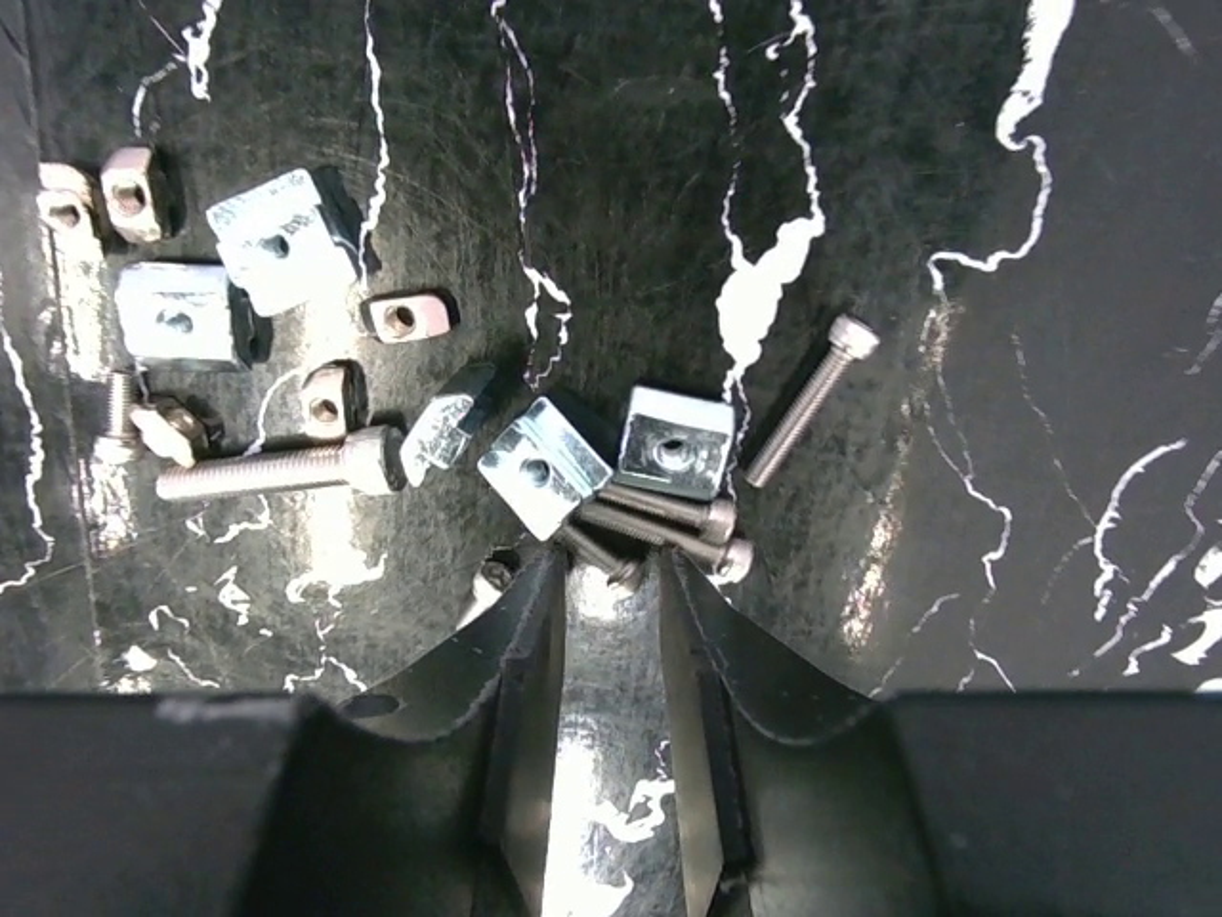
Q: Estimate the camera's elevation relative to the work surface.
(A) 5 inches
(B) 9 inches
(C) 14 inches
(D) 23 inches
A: A
